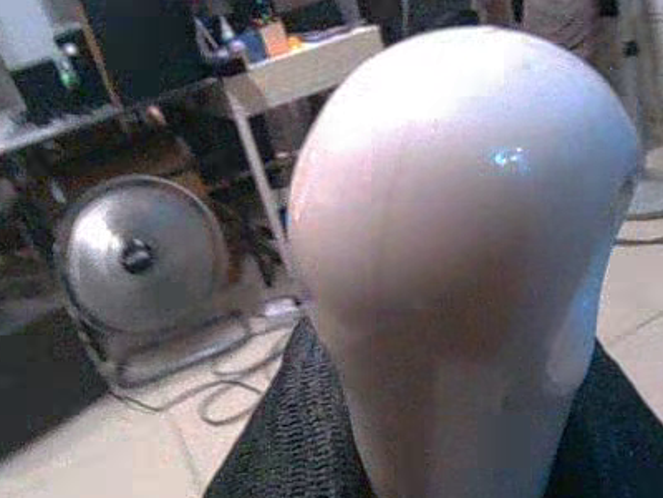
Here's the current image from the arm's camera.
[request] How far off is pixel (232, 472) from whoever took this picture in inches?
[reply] 2.7in
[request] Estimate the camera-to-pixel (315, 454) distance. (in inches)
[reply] 2.4in
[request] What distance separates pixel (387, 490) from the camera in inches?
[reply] 2.3in
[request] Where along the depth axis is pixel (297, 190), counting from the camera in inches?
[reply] 2.5in
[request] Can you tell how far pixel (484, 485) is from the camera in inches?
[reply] 2.4in
